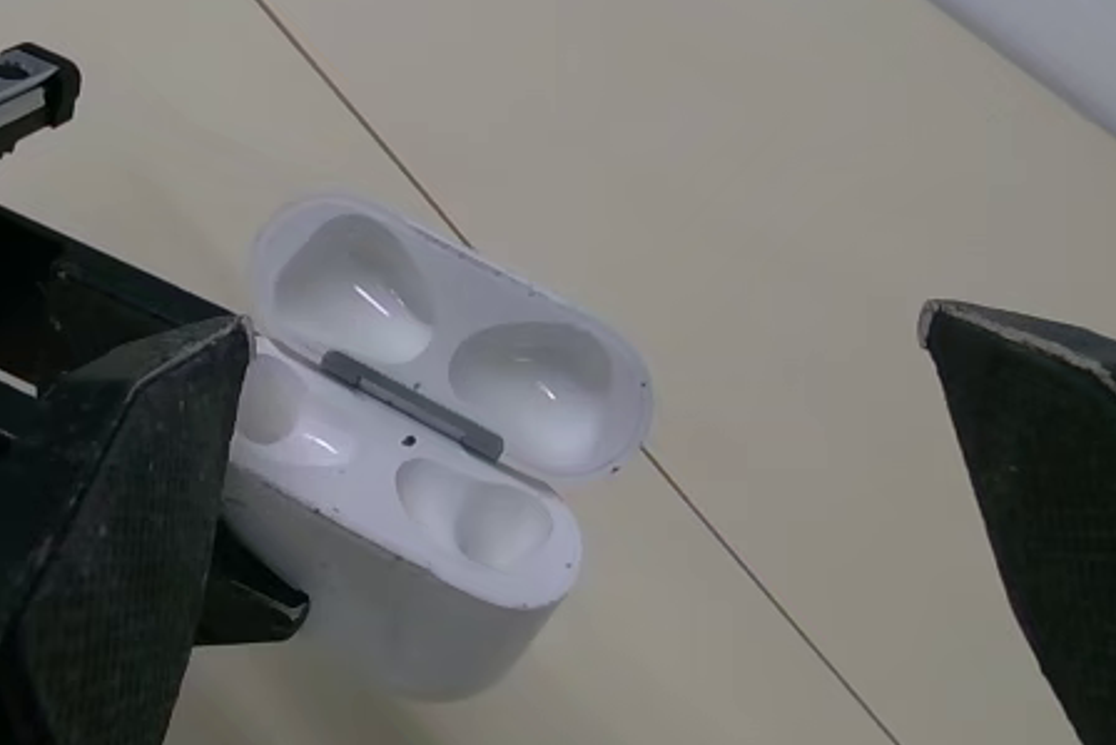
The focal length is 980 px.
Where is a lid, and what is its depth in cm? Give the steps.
Position in the image: (372, 297)
Edges: (257, 238), (641, 439)
Apparent size = √((641 − 257)² + (439 − 238)²) = 433 px
Actual size ≈ 5.5 cm
Depth = focal length × actual size / apparent size = 980 × 5.5 / 433 = 12.4 cm
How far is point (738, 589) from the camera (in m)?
0.27
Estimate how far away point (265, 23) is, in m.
0.38
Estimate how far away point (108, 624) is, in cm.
6.6
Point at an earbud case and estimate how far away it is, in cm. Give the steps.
Position in the image: (427, 392)
Edges: (304, 632), (489, 262)
Apparent size = √((489 − 304)² + (632 − 262)²) = 414 px
Actual size ≈ 4.9 cm
Depth = focal length × actual size / apparent size = 980 × 4.9 / 414 = 11.6 cm
